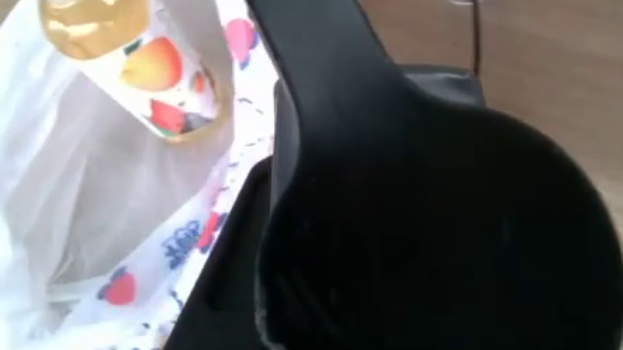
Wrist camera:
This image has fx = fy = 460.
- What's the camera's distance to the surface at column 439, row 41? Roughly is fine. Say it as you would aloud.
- Three hundred eighty millimetres
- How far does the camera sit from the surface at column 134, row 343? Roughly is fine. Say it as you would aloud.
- Two hundred seventy-three millimetres
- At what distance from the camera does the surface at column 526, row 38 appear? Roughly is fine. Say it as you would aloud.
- Three hundred sixty-four millimetres
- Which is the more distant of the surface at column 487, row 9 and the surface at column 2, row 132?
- The surface at column 487, row 9
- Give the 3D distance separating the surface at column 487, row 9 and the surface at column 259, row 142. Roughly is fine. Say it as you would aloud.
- Two hundred twenty-eight millimetres
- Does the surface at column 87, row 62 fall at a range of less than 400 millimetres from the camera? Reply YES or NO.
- YES
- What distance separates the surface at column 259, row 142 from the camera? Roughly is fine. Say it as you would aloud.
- Three hundred three millimetres
